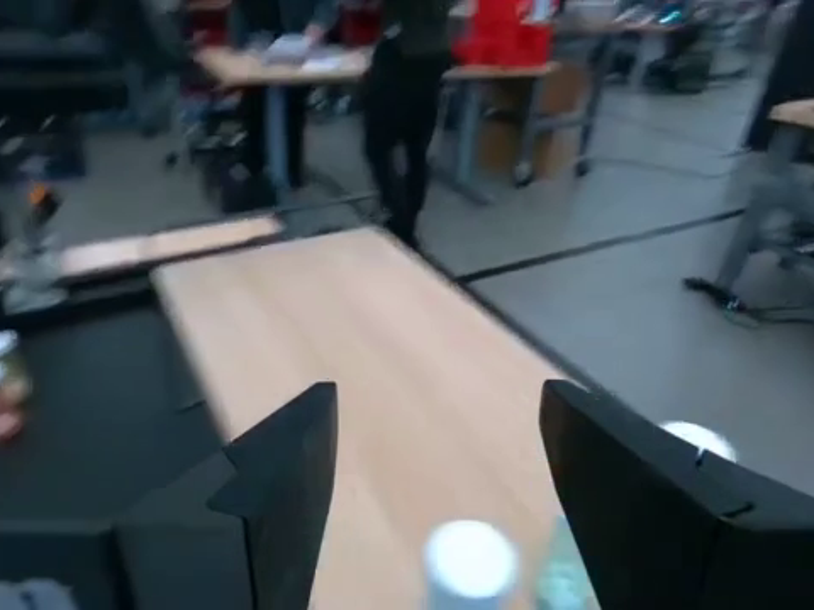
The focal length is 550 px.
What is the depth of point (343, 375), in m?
0.329
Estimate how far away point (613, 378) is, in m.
1.935
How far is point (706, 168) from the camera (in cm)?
406.6
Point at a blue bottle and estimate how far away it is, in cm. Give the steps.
Pixel: (472, 560)
Edges: (424, 565), (518, 565)
Apparent size = 518 - 424 = 94 px
True size ~ 2.8 cm
Depth = focal length * true size / apparent size = 550 * 2.8 / 94 = 16.4 cm
